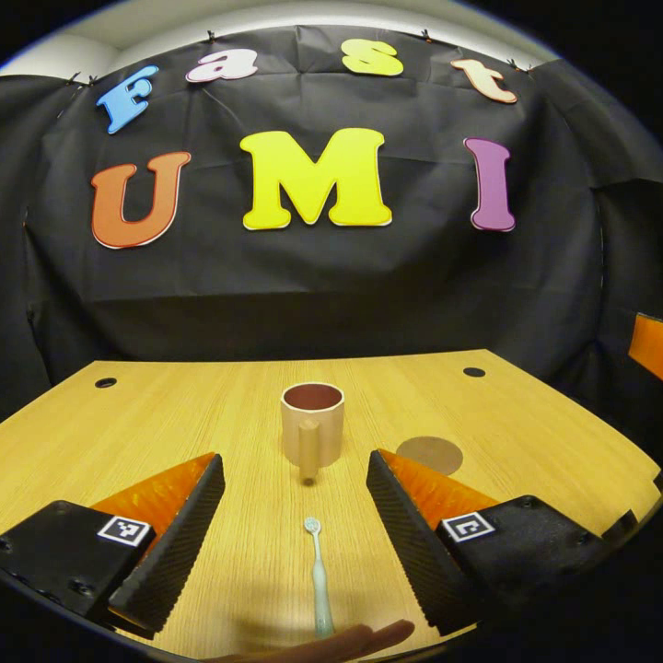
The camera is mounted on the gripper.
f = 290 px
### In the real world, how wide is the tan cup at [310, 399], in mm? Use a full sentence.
The tan cup at [310, 399] measures 66 mm across.

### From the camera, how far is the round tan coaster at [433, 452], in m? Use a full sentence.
The camera sees the round tan coaster at [433, 452] at a depth of 0.322 m.

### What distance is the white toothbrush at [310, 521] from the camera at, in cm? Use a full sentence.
The distance between the lens and the white toothbrush at [310, 521] is 23.5 cm.

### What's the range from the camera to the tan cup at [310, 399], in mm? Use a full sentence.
Seen from the camera, the tan cup at [310, 399] lies at a depth of 348 mm.

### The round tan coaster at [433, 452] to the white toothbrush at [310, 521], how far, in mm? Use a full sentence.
The 3D distance between the round tan coaster at [433, 452] and the white toothbrush at [310, 521] comes to 186 mm.

